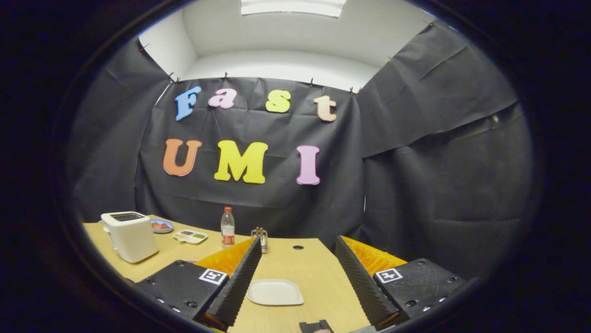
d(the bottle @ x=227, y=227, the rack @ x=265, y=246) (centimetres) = 19.7
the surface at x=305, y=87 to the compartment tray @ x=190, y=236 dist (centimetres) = 151.9
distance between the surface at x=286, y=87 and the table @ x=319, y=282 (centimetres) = 147.6
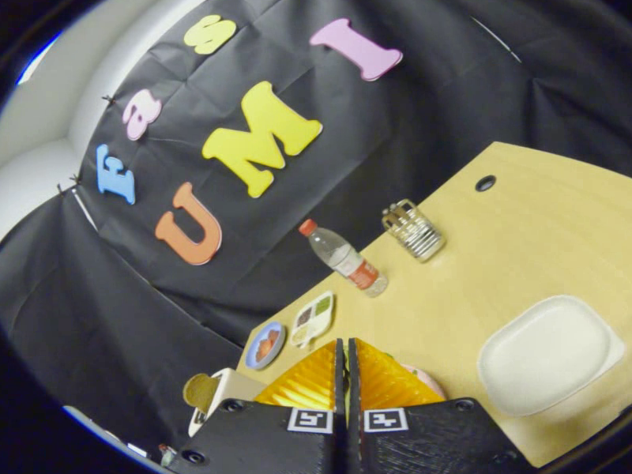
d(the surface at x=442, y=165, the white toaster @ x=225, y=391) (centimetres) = 91.8
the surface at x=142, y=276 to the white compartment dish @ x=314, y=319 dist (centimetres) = 91.9
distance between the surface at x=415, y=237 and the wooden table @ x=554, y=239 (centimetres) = 26.9
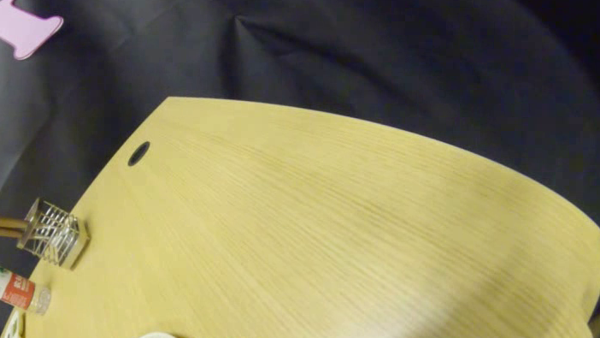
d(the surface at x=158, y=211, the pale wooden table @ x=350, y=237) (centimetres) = 22.3
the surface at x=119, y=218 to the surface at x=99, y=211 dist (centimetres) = 11.1
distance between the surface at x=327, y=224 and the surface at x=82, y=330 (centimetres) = 31.3
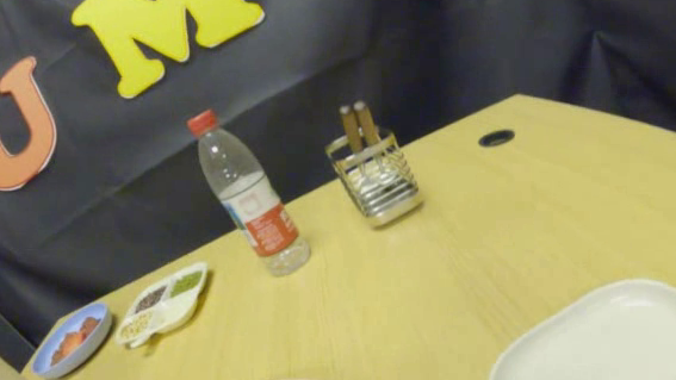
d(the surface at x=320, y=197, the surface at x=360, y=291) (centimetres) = 36.5
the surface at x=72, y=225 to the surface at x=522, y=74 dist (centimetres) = 114.9
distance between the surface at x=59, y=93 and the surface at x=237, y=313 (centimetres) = 72.9
